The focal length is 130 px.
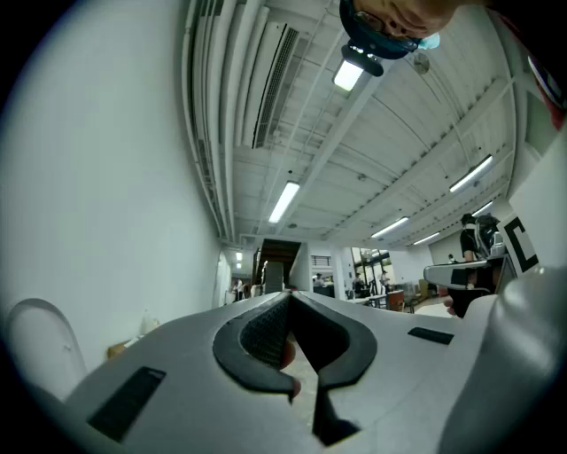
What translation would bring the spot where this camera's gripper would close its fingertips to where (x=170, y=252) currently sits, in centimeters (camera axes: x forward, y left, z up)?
(104.4, 125.9, -24.8)

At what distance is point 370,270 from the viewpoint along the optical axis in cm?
406.0

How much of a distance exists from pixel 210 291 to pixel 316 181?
3.293m

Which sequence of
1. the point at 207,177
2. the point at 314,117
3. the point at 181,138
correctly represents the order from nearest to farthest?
the point at 181,138
the point at 314,117
the point at 207,177

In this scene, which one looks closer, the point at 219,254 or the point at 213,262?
the point at 213,262

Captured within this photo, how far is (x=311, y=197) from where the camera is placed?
8.106 feet

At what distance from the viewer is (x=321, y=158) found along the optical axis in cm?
156.1

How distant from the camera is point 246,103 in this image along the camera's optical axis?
3.177 feet

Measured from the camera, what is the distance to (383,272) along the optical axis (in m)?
3.908

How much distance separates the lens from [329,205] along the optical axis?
8.810ft

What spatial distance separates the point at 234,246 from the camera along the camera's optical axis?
3.664 m

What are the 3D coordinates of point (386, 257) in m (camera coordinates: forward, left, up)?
(4.135, -3.643, -1.217)

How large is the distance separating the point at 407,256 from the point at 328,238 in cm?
373.7

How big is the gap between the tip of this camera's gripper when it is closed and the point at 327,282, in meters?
4.226

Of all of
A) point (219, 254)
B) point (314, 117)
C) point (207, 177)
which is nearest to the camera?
point (314, 117)

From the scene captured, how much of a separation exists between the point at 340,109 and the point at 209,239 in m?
3.093

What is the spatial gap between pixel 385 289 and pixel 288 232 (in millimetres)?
3901

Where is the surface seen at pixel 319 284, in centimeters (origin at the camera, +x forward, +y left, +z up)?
(367.4, -95.7, -176.5)

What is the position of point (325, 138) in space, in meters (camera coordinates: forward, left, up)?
(1.463, -0.482, 1.067)

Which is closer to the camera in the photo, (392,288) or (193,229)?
(193,229)

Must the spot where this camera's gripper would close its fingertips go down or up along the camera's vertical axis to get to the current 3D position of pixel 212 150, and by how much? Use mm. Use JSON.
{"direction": "up", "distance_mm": 856}

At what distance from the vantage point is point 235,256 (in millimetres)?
3802

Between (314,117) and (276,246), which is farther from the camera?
(276,246)

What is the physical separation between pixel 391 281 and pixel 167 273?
579.6 centimetres

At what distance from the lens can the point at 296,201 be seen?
230.6 cm

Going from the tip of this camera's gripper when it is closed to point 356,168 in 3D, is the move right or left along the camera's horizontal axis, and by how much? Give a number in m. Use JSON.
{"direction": "right", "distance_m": 1.071}

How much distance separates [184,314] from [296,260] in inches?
129.29
